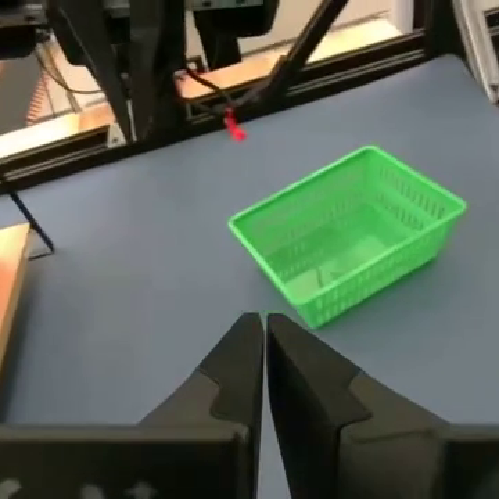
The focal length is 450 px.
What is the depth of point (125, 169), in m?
0.57
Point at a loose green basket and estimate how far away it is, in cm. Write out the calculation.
Location: (347, 234)
Edge pixels: (320, 170), (389, 285)
Apparent span = sqrt((389 - 320)**2 + (285 - 170)**2) = 134 px
Real span ~ 11.7 cm
Distance from the camera = focal length * real span / apparent span = 450 * 11.7 / 134 = 39.3 cm
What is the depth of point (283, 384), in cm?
8.4
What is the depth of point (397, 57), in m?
0.57
